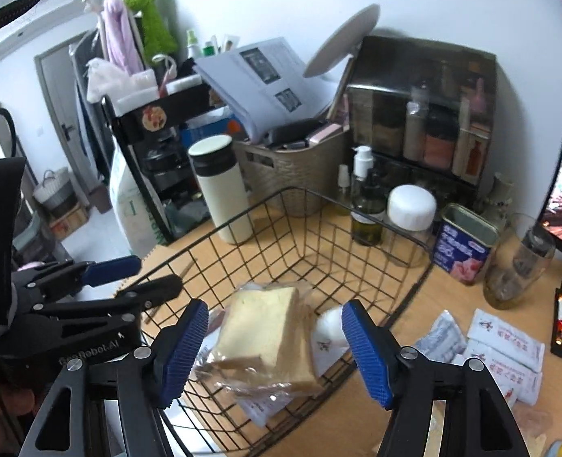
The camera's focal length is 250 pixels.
In three-dimensional space, how far apart are the point at (130, 215) and the point at (404, 58) (m)? -> They're about 0.559 m apart.
So how far away from us is the point at (404, 58) in this picture (m)? -> It's about 0.296 m away.
Can you estimate how far the point at (295, 270) is from the point at (241, 305) (m)? -> About 0.120 m.
Depth estimate for the point at (130, 215), please. Measure in m. -> That's 0.420 m.
How far is the point at (241, 305) from me, looking through this camera (m)? -> 0.275 m.
